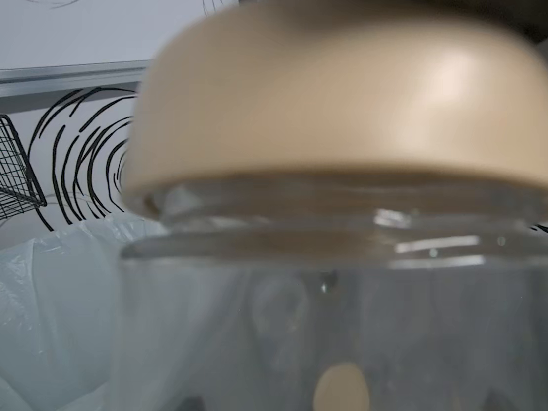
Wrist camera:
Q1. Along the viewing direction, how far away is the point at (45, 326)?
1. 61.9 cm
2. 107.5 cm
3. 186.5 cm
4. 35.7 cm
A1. 4. 35.7 cm

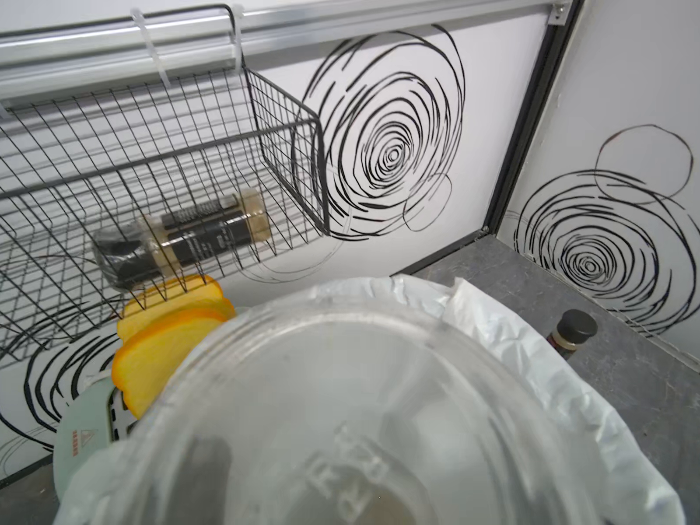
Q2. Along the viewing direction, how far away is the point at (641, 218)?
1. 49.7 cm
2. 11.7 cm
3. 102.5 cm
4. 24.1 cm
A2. 1. 49.7 cm

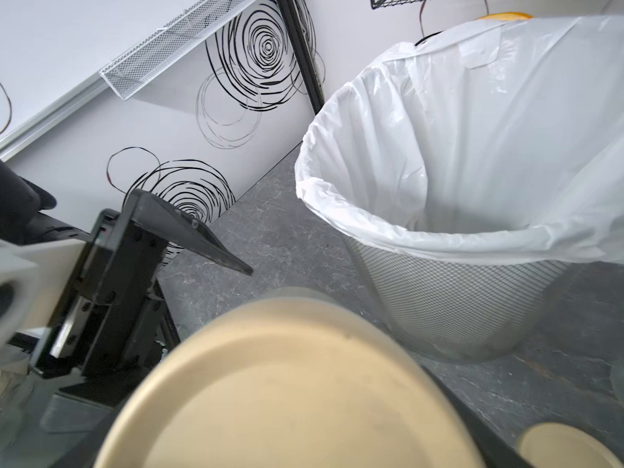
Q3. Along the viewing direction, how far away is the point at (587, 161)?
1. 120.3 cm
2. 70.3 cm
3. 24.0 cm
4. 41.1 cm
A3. 3. 24.0 cm

